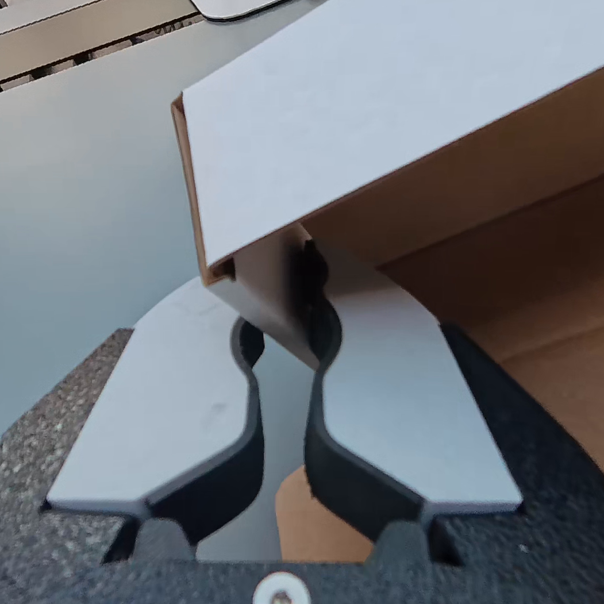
Quick one: the box @ [420, 69] or the point at [105, 276], which is farther out from the camera? Format: JSON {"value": "point at [105, 276]"}
depth from camera for the point at [337, 14]
Measure in cm. Format: JSON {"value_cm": 10.1}
Is the point at [64, 391] or the point at [197, 114] the nearer one? Format: JSON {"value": "point at [64, 391]"}
Depth estimate for the point at [401, 335], please. Measure in cm. Format: JSON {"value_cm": 9.3}
